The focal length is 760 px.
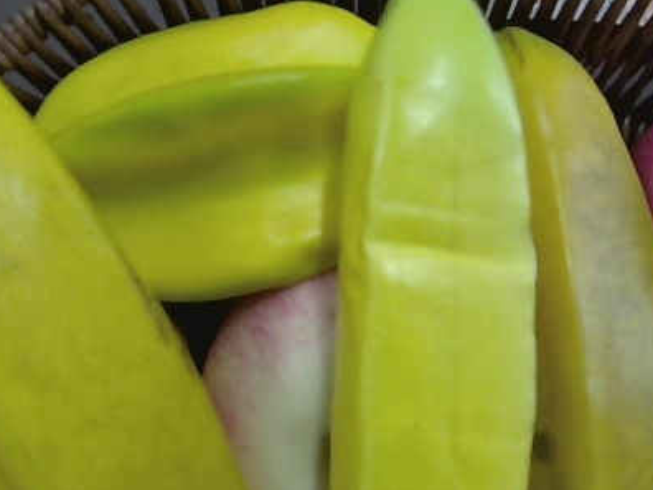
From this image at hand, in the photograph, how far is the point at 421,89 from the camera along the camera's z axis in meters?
0.122

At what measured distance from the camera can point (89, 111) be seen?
6.82 inches

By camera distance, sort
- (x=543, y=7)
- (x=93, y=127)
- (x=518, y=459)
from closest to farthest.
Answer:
(x=518, y=459) → (x=93, y=127) → (x=543, y=7)

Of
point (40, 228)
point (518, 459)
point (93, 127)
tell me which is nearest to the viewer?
point (518, 459)

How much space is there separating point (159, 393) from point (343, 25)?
3.67 inches

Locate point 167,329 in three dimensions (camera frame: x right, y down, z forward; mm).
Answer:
(-30, 16, 147)

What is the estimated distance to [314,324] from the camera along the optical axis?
168 mm

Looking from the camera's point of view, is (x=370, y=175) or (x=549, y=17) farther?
(x=549, y=17)

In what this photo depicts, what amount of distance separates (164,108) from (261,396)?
65mm

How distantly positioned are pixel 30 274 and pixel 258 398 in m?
0.055

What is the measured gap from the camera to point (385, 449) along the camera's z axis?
0.393 feet

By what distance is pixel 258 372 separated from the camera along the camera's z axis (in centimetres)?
16.8

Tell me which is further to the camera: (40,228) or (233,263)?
(233,263)

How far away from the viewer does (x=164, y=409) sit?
14.3 centimetres

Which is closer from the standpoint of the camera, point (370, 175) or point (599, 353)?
point (370, 175)

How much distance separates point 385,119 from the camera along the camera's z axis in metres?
0.123

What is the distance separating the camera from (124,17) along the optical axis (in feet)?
0.639

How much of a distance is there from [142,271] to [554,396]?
3.67 inches

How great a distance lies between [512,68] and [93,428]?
0.122m

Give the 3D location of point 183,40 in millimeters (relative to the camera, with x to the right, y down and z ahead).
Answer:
(-34, -48, 179)

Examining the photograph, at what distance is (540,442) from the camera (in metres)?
0.160

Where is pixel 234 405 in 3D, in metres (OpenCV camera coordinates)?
(-0.020, 0.035, 0.168)

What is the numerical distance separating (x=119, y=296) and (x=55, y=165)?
1.10 inches
